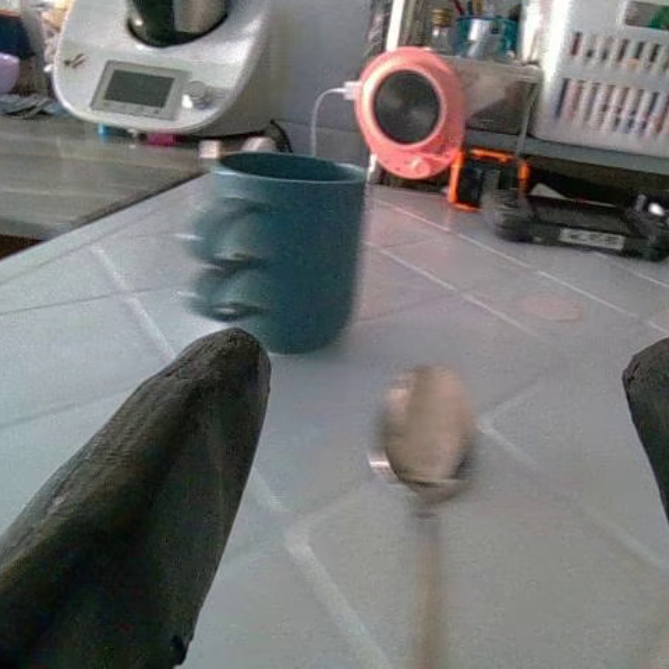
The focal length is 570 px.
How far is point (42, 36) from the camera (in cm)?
101.7
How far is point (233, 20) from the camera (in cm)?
82.0
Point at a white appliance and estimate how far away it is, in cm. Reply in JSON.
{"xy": [167, 63], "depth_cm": 79.9}
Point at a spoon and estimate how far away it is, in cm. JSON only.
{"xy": [425, 432], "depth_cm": 22.2}
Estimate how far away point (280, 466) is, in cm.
21.1
